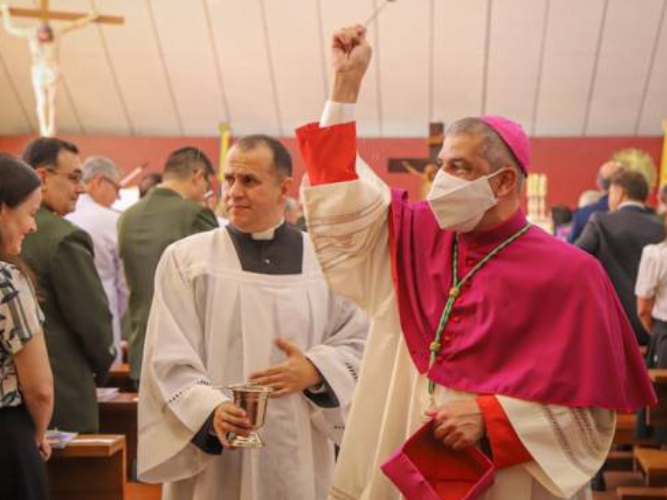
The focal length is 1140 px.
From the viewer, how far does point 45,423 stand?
9.87ft

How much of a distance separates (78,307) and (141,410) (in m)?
0.90

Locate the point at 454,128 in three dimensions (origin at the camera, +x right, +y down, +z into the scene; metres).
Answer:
(0.27, -0.27, 2.55)

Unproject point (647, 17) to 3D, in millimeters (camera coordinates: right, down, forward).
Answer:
(3851, -2859, 13910)

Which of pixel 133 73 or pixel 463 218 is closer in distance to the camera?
pixel 463 218

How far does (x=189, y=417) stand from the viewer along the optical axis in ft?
9.29

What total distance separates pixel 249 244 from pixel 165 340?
1.20 ft

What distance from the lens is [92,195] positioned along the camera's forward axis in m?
6.08

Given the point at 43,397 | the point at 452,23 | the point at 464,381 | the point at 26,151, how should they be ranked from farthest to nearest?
1. the point at 452,23
2. the point at 26,151
3. the point at 43,397
4. the point at 464,381

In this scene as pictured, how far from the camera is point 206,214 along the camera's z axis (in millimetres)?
5099

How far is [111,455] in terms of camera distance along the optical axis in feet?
11.9

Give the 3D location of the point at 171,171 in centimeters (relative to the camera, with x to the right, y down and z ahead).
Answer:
(-74, -36, 522)

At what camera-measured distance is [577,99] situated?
49.5ft

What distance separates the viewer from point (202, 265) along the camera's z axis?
119 inches

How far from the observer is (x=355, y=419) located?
2.60 m

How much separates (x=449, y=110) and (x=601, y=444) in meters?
13.0

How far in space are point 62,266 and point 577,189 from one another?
12.0 metres

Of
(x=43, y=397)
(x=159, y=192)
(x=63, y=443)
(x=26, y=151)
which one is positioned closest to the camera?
(x=43, y=397)

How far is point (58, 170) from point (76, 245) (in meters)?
0.39

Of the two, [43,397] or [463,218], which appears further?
[43,397]

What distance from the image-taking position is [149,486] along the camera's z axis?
15.1ft

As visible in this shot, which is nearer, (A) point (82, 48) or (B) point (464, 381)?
(B) point (464, 381)

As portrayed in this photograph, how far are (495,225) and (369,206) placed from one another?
287 mm
